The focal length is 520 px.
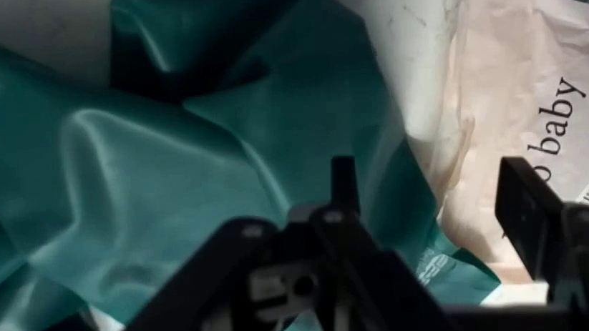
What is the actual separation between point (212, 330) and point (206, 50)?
0.11 meters

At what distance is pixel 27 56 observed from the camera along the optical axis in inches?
7.37

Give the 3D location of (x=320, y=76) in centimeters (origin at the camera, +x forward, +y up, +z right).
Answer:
(17.5, 3.0, 0.9)

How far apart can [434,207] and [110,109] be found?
13.8 centimetres

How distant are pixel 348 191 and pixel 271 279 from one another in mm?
35

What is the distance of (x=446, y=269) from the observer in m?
0.25

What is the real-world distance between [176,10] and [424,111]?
11.8 centimetres

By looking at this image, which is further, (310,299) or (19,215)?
(19,215)

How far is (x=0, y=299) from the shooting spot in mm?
214

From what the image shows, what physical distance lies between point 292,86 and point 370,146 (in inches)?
1.48

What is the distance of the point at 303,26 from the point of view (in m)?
0.18

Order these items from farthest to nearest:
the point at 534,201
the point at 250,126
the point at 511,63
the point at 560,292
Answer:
1. the point at 511,63
2. the point at 250,126
3. the point at 534,201
4. the point at 560,292

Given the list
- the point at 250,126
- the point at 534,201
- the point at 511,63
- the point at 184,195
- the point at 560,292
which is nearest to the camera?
the point at 560,292

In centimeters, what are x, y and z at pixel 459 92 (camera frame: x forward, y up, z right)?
(22.6, 3.2, 7.3)

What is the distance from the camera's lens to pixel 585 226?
0.383 ft

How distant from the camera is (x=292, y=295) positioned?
121mm

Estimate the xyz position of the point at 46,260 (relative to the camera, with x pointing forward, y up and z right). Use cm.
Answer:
(19.5, -3.3, -8.7)

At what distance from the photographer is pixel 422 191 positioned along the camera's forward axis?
230 mm

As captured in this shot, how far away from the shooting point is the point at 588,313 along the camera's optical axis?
8.5cm

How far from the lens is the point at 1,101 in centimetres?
17.4

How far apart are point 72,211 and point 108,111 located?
40 mm

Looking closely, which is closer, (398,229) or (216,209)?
(216,209)

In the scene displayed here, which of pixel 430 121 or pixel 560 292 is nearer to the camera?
pixel 560 292
